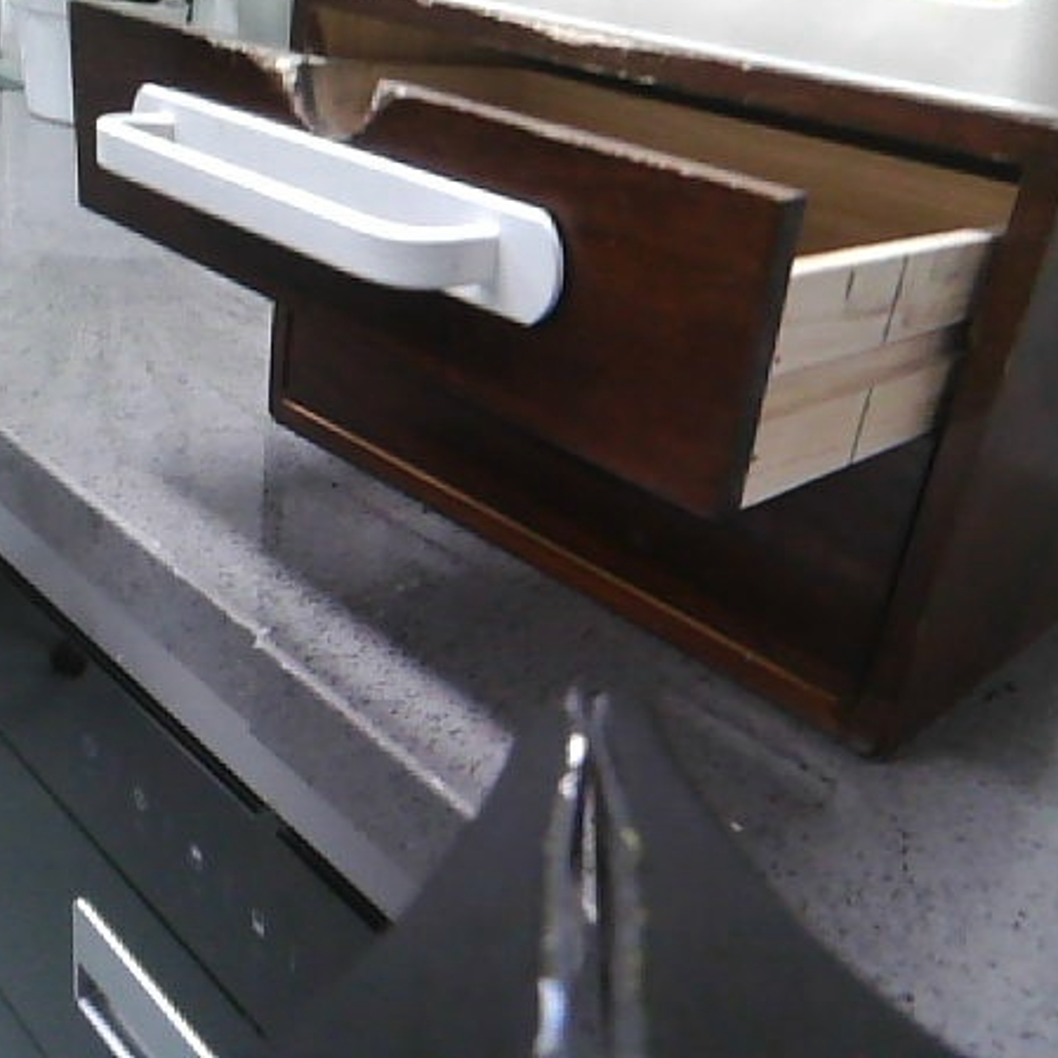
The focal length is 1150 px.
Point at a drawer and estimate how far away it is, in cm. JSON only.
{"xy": [731, 328], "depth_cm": 26.8}
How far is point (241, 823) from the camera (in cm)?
44.2
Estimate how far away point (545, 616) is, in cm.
44.8
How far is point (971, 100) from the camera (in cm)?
33.3
